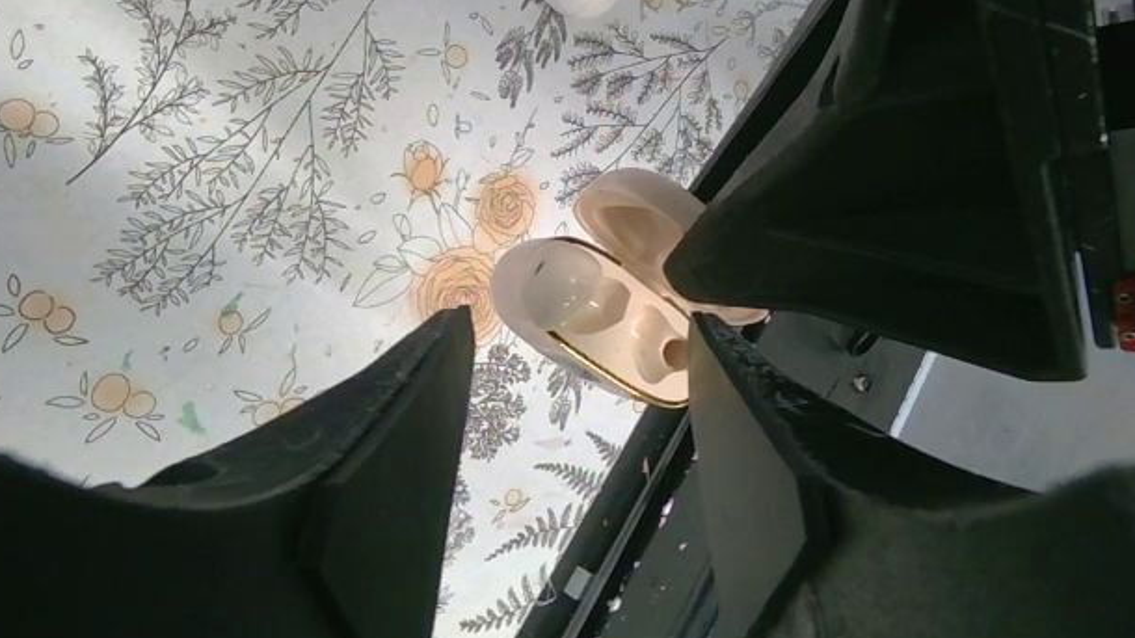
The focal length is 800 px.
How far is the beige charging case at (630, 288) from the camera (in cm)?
16.8
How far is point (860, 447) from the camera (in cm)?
8.3
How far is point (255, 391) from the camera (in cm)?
29.1
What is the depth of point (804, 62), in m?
0.15
